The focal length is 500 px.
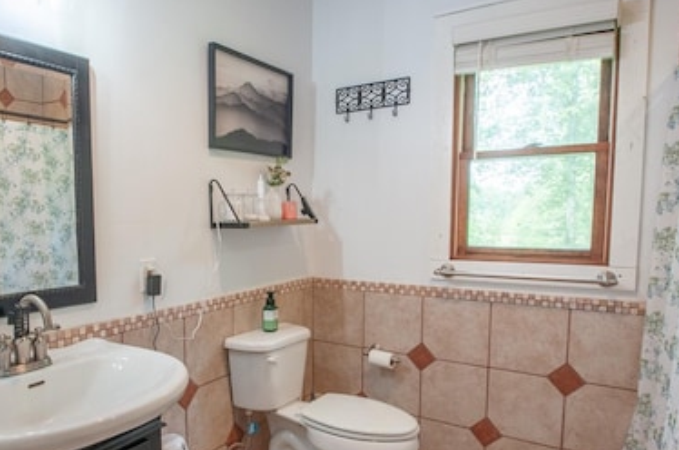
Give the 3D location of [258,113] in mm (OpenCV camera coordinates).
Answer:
(-382, -505, 2306)

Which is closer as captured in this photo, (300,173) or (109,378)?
(109,378)

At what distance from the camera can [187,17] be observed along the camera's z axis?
6.36 feet

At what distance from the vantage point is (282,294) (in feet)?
7.98

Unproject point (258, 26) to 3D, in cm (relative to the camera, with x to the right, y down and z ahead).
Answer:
(-38, -90, 234)

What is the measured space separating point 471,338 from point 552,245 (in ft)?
1.74

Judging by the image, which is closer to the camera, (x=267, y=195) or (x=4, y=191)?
(x=4, y=191)

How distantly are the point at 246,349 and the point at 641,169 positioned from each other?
1695mm

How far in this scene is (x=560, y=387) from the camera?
2219 mm

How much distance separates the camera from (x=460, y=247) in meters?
2.43

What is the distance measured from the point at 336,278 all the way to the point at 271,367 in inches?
29.0

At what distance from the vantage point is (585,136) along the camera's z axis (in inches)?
88.1

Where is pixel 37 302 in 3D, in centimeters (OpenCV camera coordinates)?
(-78, 20, 118)

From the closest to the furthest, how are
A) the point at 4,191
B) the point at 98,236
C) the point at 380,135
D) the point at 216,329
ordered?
the point at 4,191, the point at 98,236, the point at 216,329, the point at 380,135

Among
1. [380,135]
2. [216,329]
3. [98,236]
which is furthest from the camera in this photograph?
[380,135]

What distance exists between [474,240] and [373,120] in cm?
76

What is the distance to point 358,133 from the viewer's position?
2.62 metres

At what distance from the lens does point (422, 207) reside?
2.46 m

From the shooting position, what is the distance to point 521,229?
2.34 meters

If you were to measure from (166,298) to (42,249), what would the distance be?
52 centimetres

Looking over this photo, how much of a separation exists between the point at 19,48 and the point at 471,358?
212 cm

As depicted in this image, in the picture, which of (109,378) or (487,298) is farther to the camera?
(487,298)

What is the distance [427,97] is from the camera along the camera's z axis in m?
2.45
